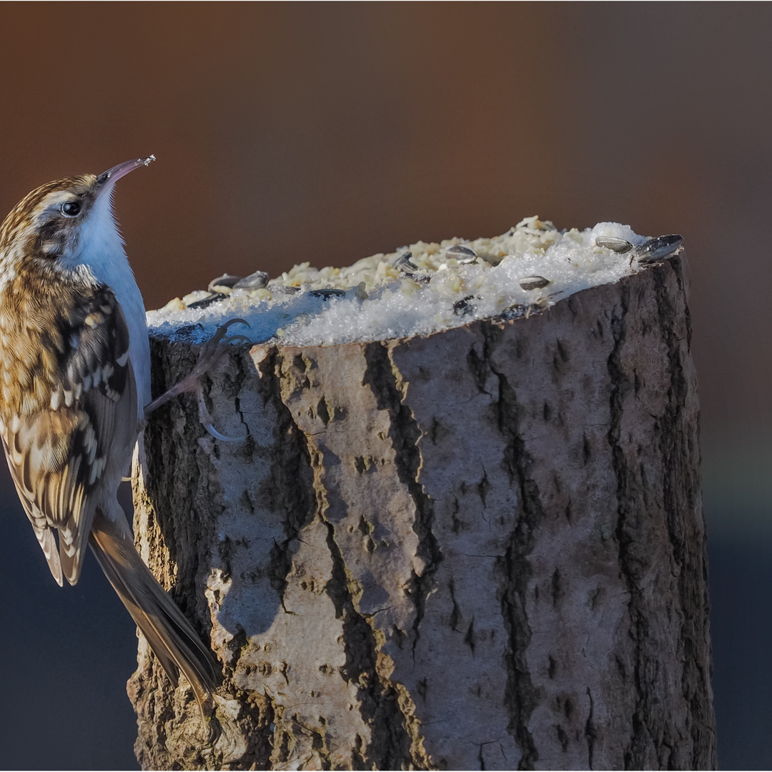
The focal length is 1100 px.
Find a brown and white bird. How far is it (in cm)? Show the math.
Position in the image: (75, 394)
Edge pixels: (36, 191), (203, 703)
Span in pixels = sqrt((203 - 36)^2 + (703 - 191)^2) = 539 px
Physical span ≈ 11.2 cm
Depth = focal length * physical span / span in pixels = 1100 * 11.2 / 539 = 22.9 cm
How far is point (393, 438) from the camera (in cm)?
19.8
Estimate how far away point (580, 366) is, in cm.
20.1
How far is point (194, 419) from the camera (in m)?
0.215
